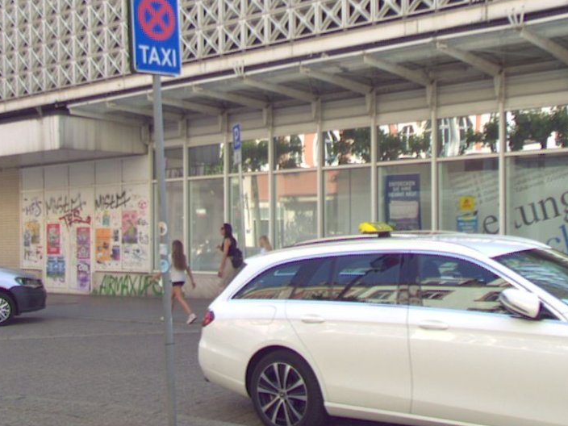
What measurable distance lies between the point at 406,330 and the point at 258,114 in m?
12.8

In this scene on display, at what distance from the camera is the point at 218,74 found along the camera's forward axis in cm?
1746

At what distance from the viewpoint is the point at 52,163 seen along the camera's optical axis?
22.4 m

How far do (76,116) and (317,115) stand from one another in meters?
8.23

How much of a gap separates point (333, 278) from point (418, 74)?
9258 millimetres

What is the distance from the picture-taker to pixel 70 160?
21827mm

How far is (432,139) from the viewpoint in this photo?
16.7 m

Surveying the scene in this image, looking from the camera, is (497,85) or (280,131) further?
(280,131)

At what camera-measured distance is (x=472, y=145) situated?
14.8m

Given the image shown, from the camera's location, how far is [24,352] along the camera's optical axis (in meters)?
10.9

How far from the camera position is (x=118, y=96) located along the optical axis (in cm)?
1700

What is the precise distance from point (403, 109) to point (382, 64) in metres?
2.10

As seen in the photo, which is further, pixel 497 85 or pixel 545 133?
pixel 545 133

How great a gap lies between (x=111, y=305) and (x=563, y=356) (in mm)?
14195

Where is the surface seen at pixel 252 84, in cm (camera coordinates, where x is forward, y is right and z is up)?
(1509, -59, 233)

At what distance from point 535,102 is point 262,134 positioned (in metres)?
6.05

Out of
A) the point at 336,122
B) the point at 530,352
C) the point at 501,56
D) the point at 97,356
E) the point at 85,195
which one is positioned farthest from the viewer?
the point at 85,195

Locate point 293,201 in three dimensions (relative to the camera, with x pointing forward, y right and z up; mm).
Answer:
(19943, 210, 282)

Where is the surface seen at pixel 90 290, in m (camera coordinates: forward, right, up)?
(21.28, -5.20, -2.04)

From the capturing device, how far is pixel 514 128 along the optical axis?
14604mm

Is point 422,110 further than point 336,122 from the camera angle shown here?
No

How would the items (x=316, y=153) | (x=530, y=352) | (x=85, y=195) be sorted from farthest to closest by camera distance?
1. (x=85, y=195)
2. (x=316, y=153)
3. (x=530, y=352)

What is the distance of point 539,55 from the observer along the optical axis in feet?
46.0
